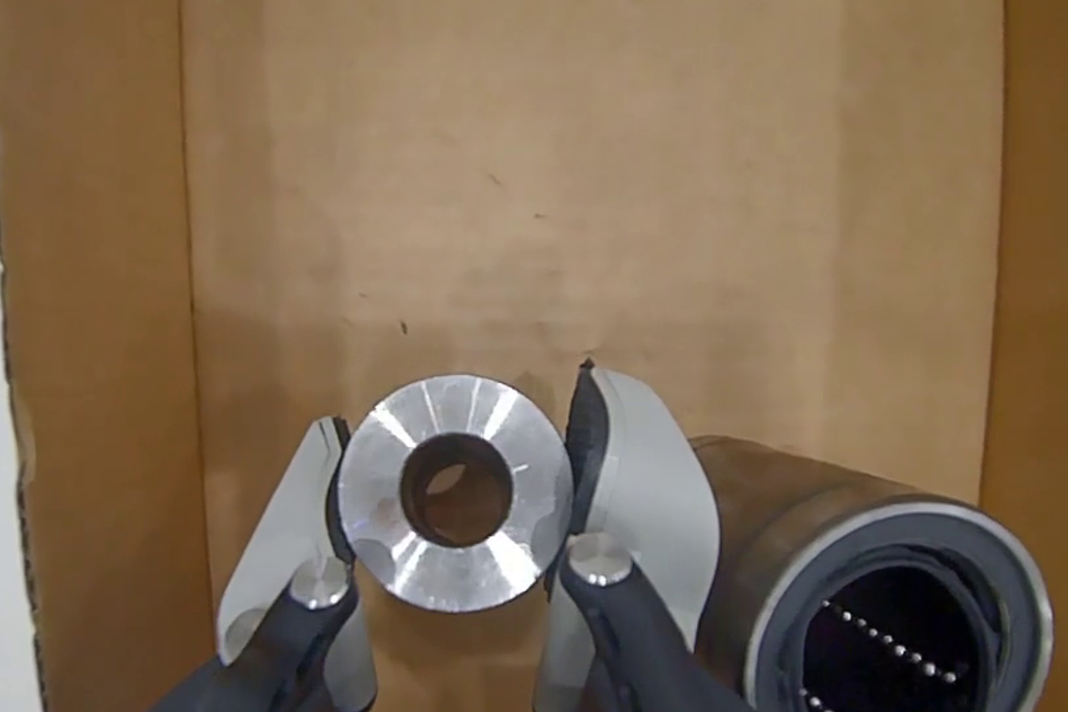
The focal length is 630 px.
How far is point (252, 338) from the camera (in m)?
0.150
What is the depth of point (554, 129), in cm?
14.6
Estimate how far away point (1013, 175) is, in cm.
14.6
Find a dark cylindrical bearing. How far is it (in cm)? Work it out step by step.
Pixel: (873, 613)
Endpoints: (709, 600), (1039, 693)
Apparent size = √((1039 − 709)² + (693 − 600)²) = 343 px
Actual size ≈ 5.4 cm
Distance = focal length × actual size ÷ apparent size = 630 × 5.4 ÷ 343 = 9.9 cm
